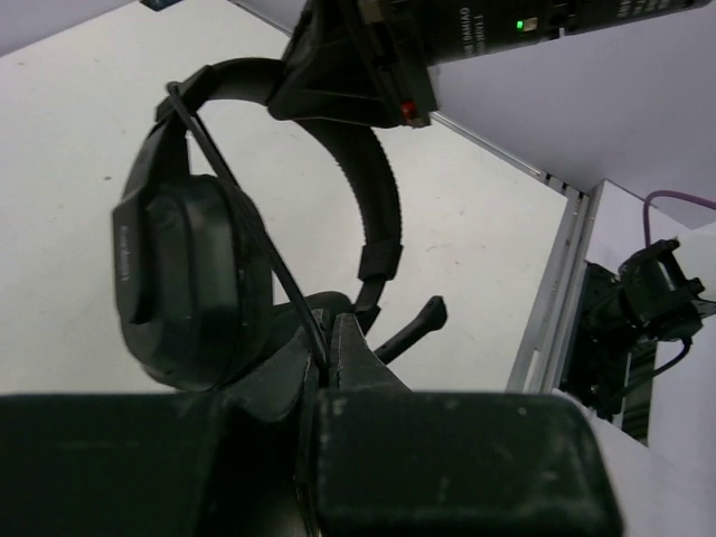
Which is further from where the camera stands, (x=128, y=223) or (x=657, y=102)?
(x=657, y=102)

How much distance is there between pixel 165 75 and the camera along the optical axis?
0.576m

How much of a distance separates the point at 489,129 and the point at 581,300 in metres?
0.326

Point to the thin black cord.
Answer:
[241,213]

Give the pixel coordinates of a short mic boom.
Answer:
(410, 330)

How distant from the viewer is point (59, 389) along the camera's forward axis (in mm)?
356

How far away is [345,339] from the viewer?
0.113m

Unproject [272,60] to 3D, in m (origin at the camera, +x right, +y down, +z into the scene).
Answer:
(-0.040, -0.110, 0.226)

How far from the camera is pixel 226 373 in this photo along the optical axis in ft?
0.559

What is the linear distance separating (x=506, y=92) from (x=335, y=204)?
347mm

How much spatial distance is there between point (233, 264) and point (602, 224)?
2.077 ft

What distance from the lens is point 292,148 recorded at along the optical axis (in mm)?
567

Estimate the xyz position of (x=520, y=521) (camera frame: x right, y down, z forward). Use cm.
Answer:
(1.1, 1.7, 2.9)

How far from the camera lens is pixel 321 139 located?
0.853 ft

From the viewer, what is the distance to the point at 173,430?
33 mm

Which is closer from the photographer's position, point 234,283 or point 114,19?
point 234,283

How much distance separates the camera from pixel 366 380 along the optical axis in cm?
8.6

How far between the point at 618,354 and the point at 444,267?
226mm

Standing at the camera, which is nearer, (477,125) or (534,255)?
(534,255)
